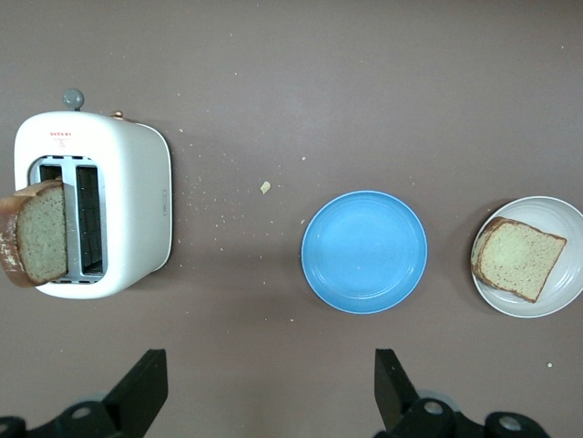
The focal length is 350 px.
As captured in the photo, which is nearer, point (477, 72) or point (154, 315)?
point (477, 72)

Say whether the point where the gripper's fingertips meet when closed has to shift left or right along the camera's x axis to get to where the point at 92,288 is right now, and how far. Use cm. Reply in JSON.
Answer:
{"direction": "left", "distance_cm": 23.0}

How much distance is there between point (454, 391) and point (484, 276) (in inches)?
8.81

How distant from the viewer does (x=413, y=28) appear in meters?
0.529

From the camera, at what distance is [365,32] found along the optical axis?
529 mm

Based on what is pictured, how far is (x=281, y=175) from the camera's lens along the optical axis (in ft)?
1.838

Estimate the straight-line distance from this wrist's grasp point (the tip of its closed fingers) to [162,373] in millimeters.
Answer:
48

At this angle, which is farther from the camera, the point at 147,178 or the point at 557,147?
the point at 557,147

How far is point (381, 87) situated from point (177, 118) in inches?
12.56

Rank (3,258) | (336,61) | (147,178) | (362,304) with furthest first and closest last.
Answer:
(362,304)
(336,61)
(147,178)
(3,258)

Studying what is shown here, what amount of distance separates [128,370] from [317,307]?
34.4 cm

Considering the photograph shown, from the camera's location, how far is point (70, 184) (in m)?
0.406

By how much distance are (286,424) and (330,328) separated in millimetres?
195

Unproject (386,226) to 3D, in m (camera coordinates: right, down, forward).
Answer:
(0.147, 0.006, 0.564)

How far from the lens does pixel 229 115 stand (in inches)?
21.51

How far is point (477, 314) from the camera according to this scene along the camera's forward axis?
594 mm

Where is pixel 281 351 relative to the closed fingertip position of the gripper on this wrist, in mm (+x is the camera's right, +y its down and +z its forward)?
(-13, 158, 438)

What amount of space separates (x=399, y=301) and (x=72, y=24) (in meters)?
0.659

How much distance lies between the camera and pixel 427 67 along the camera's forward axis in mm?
537

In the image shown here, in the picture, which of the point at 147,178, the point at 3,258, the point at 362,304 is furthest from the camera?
the point at 362,304

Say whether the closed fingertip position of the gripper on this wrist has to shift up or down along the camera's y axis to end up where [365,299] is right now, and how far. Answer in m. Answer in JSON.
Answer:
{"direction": "down", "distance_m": 0.064}

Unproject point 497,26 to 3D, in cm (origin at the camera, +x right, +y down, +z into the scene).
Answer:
(30.7, -29.7, 52.9)

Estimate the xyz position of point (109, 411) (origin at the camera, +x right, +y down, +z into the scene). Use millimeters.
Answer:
(-58, 59, 109)

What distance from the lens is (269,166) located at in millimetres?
558

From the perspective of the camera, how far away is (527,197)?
550mm

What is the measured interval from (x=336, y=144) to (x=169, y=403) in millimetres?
528
